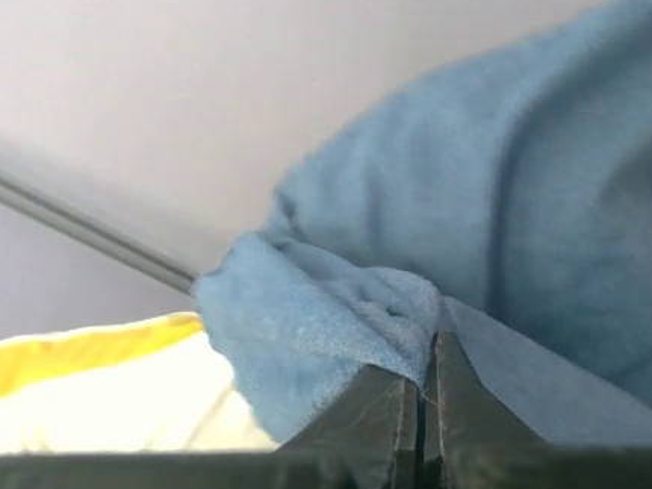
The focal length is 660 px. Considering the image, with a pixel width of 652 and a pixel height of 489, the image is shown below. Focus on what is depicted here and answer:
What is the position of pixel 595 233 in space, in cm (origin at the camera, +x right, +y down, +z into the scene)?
(7.8, -0.3, 18.1)

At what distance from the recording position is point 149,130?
731 mm

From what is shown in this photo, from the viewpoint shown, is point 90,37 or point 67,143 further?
point 67,143

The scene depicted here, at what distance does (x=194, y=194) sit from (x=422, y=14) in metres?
0.41

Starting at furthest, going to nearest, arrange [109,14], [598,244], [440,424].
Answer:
1. [109,14]
2. [598,244]
3. [440,424]

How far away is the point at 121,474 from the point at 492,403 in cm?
7.0

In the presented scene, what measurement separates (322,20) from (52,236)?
553 mm

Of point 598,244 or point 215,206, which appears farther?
point 215,206

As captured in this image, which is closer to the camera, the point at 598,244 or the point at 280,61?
the point at 598,244

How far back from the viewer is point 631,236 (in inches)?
7.10

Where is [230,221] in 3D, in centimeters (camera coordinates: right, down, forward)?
(-11.5, -2.8, 85.3)

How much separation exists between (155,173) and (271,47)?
0.28 meters

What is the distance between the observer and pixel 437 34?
20.01 inches

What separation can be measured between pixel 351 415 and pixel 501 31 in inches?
17.95

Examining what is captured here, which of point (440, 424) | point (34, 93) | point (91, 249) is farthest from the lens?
point (91, 249)

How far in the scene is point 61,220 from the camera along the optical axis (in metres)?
0.92

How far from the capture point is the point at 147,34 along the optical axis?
1.988 feet

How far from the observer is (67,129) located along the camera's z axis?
0.77 meters

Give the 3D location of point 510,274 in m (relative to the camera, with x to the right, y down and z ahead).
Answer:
(0.054, 0.009, 0.186)

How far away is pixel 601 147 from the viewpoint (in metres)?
0.19

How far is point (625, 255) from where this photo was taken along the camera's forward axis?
179mm

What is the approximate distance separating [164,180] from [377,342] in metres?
0.71

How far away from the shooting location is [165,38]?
1.982 feet
